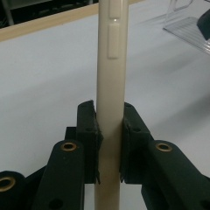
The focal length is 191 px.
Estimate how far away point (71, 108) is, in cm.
23.8
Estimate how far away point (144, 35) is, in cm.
35.2
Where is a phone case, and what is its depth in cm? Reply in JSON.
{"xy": [111, 87], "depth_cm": 8.2}
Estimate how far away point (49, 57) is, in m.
0.31
